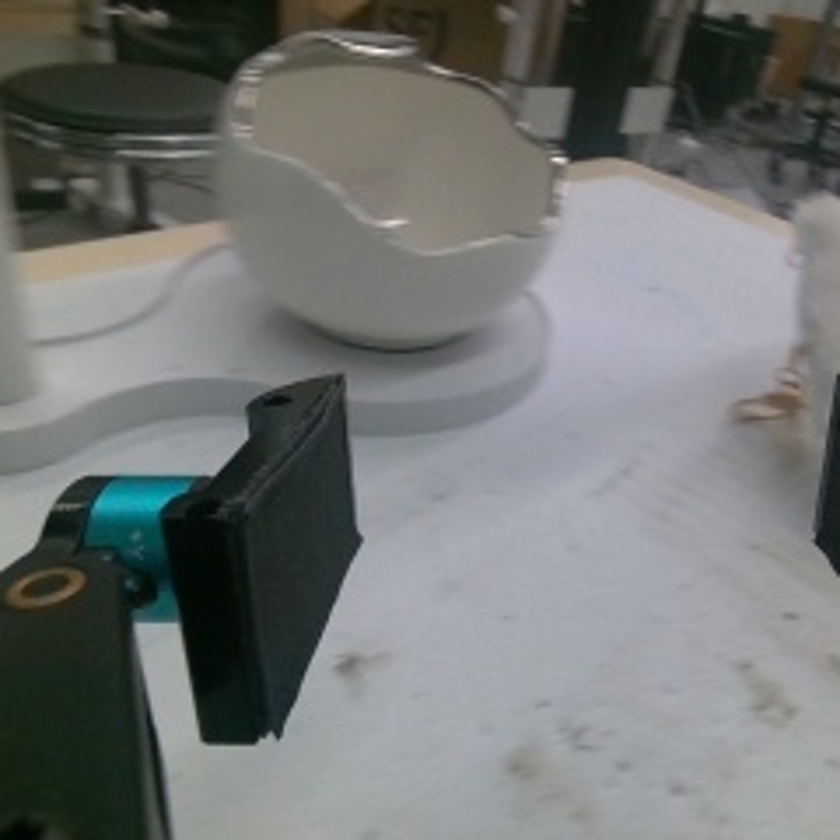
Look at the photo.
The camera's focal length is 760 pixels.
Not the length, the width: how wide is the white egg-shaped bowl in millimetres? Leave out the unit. 126
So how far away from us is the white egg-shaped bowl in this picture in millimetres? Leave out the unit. 360
